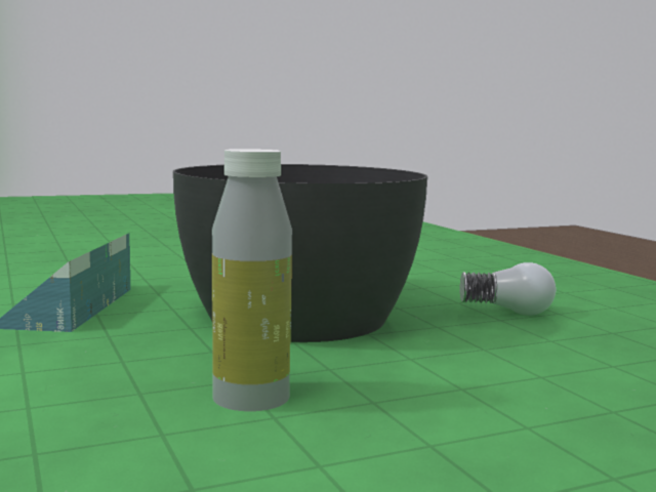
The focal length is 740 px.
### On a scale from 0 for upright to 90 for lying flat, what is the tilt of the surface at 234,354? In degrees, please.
0 deg

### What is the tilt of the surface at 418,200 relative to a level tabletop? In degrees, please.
87 deg

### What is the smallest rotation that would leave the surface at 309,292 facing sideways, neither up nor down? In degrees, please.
17 deg

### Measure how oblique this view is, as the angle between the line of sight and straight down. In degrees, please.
80 deg

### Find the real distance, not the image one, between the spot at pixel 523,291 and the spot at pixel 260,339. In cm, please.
27.4 centimetres

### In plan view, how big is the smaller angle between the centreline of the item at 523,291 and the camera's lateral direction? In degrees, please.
1 deg

